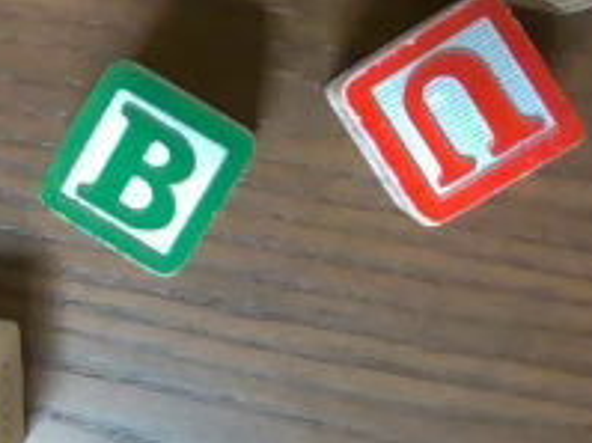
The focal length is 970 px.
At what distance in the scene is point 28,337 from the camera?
0.673 feet

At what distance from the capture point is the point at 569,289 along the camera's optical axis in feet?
0.69

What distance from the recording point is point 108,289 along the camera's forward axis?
205 mm

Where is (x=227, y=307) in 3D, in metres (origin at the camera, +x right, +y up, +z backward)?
(-0.015, -0.018, -0.207)

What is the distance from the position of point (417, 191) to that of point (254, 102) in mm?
43

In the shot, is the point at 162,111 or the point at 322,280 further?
the point at 322,280

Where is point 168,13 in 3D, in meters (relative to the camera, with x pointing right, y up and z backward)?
(-0.026, 0.043, -0.199)

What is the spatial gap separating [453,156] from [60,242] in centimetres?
8.2

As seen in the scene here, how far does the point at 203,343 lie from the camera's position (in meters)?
0.21

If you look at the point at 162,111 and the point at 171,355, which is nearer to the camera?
the point at 162,111

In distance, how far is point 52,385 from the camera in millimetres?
207

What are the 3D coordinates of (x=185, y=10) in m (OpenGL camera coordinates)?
(-0.023, 0.043, -0.199)

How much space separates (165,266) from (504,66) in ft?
0.22

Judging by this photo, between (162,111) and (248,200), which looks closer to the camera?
(162,111)

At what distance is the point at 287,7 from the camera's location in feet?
0.66

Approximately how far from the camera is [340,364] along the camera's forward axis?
0.21m

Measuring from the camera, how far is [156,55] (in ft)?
0.66

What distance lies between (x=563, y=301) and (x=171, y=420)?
8.3cm

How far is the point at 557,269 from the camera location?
0.21 metres

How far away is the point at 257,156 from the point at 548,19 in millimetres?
61

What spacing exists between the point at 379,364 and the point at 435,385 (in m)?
0.01
